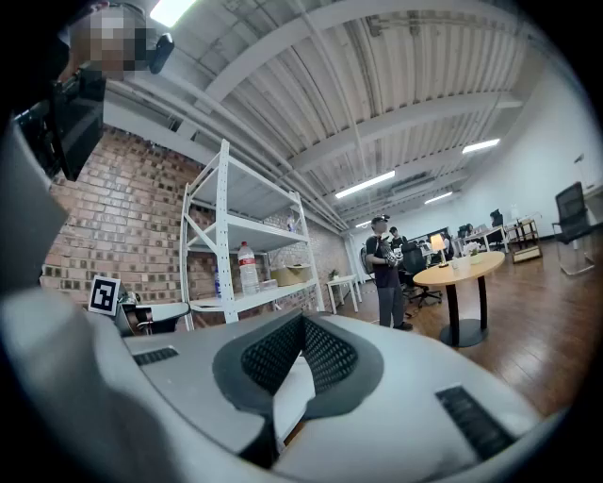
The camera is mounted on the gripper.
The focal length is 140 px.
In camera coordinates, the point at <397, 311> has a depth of 4.7 ft.
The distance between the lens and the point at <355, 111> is 5.2 ft.
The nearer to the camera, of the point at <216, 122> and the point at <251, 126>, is the point at <216, 122>.
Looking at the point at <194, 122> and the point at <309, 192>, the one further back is the point at <309, 192>.
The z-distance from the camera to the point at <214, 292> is 3.5 ft.
